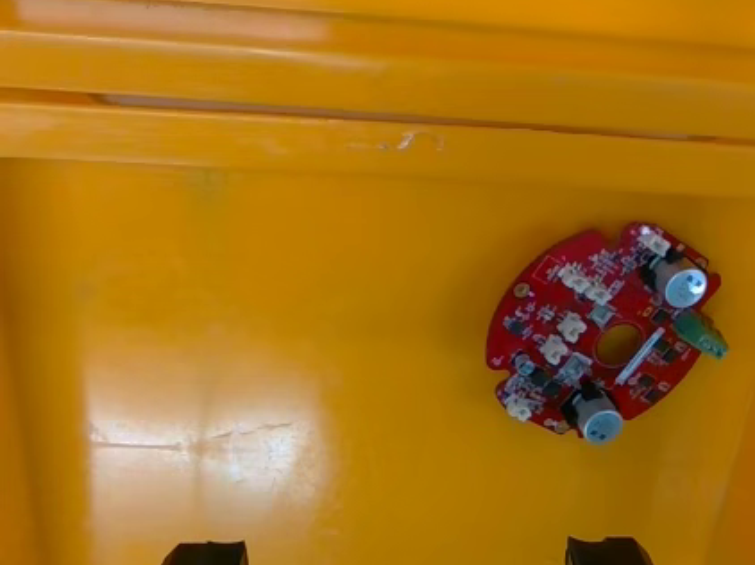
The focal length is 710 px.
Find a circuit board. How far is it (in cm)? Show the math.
Location: (553, 329)
Edges: (512, 415), (684, 243)
Apparent span = sqrt((684 - 512)^2 + (415 - 243)^2) = 243 px
Actual span: about 9.1 cm
Depth = focal length * actual span / apparent span = 710 * 9.1 / 243 = 26.6 cm
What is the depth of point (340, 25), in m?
0.232
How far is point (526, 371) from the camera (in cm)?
26.7
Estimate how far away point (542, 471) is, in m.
0.301
